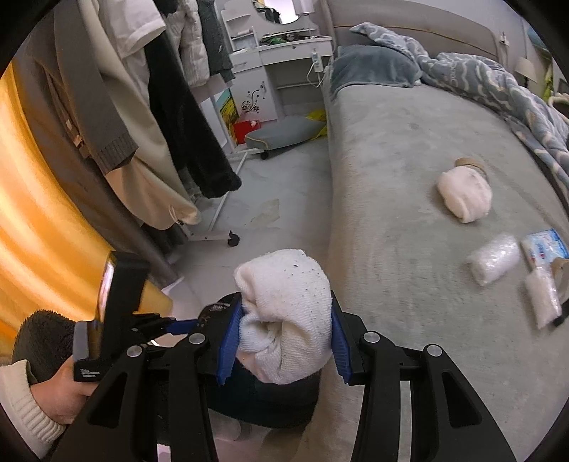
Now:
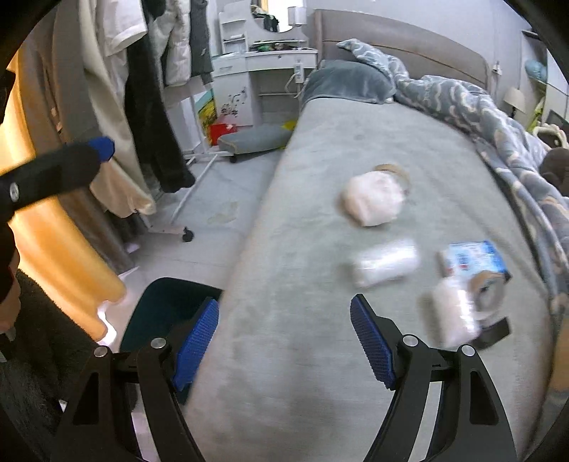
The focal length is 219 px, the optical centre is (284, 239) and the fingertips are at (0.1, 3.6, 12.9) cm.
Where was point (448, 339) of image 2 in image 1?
[542, 321]
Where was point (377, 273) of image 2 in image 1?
[497, 270]
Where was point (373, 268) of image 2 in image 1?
[494, 266]
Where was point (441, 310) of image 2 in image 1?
[536, 297]
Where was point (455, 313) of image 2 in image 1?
[546, 298]
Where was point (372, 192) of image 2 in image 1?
[468, 188]
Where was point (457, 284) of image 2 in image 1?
[544, 273]
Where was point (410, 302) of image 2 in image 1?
[513, 293]
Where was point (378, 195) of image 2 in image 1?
[474, 192]
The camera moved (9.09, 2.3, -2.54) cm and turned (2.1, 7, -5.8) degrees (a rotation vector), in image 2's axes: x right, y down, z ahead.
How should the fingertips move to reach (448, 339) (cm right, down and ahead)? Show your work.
Match in image 1: (542, 321)
Lens distortion: too large to triangulate
Depth ≈ 13.0 cm
Right of the camera ≈ 13.8 cm
Down from the camera ≈ 8.4 cm
Offset = (right, down, depth) - fingertips = (13.8, 8.4, 13.0) - (0.1, 3.6, 12.9) = (13.7, 4.8, 0.1) cm
Between the fingers? no
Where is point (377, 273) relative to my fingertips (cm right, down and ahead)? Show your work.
Match in image 1: (497, 270)
Lens distortion: too large to triangulate
Depth ≈ 17.4 cm
Right of the camera ≈ 8.0 cm
Down from the camera ≈ 2.9 cm
Offset = (right, down, depth) - fingertips = (8.0, 2.9, 17.4) - (0.1, 3.6, 12.9) = (7.9, -0.7, 4.5) cm
Between the fingers? no
